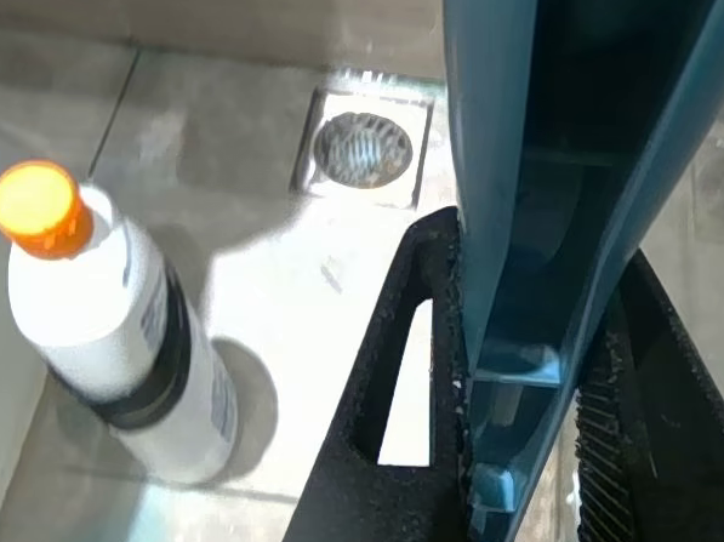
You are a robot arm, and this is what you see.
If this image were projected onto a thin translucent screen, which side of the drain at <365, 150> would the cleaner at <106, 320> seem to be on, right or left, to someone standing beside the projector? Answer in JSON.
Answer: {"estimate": "left"}
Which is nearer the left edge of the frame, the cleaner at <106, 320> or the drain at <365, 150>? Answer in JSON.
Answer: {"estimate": "the cleaner"}
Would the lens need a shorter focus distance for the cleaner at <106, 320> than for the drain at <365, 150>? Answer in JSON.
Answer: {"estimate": "yes"}
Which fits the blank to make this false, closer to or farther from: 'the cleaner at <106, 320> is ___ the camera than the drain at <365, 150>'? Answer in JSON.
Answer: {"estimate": "farther from"}
